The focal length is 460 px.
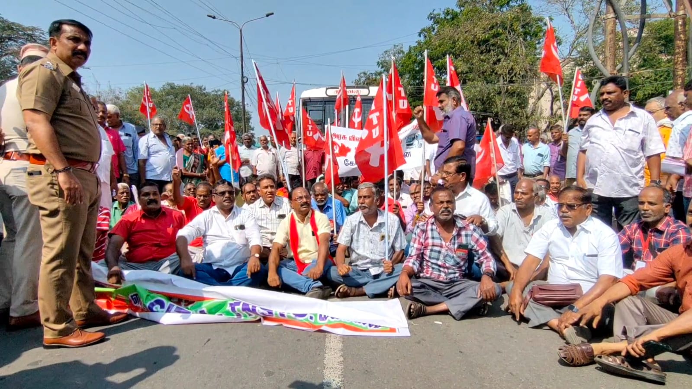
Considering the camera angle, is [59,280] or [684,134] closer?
[59,280]

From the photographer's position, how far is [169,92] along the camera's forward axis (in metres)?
52.8

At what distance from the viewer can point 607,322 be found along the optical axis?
11.3ft

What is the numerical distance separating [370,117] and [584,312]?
2959 mm

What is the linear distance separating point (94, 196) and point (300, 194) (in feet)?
6.65

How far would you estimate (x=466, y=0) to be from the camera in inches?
851

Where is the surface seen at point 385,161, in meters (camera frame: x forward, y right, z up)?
(4.84, 0.41, 0.34)

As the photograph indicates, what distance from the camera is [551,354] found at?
10.5 feet

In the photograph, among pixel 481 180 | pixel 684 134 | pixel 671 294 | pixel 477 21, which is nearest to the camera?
pixel 671 294

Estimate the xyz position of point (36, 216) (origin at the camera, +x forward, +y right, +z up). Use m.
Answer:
(3.34, -2.24, -0.16)

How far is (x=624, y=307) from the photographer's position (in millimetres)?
3094

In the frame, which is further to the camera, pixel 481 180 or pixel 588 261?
pixel 481 180

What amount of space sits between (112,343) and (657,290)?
3.95 m

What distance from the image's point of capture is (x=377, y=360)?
3059 millimetres

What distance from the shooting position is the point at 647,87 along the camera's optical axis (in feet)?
82.5

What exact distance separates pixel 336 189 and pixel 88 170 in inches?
196

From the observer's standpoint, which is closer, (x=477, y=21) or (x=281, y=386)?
(x=281, y=386)

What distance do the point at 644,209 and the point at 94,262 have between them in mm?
4963

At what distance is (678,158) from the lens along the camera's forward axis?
4832mm

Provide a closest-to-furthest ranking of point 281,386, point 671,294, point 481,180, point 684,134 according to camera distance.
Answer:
point 281,386 → point 671,294 → point 684,134 → point 481,180

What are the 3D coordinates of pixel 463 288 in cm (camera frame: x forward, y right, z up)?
(400, 102, -81)

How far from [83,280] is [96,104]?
3.38 m

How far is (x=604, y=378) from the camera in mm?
2801
